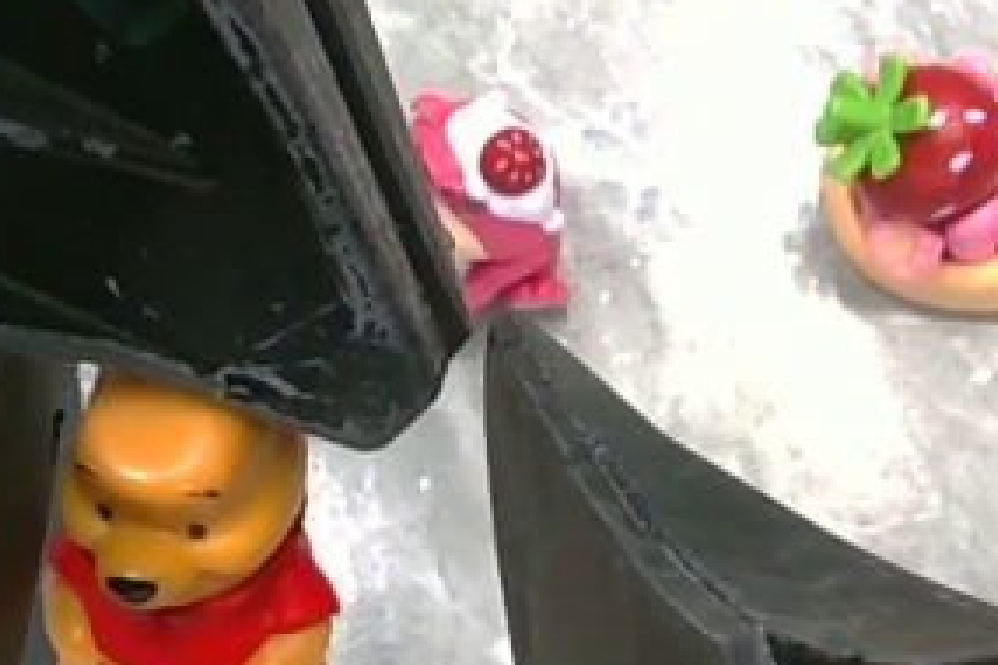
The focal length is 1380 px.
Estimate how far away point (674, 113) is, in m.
0.327
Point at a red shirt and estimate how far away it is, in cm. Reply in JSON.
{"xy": [197, 642], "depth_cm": 13.8}
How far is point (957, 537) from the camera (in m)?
0.286
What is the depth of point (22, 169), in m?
0.108
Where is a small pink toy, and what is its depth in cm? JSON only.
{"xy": [491, 169], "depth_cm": 26.9}
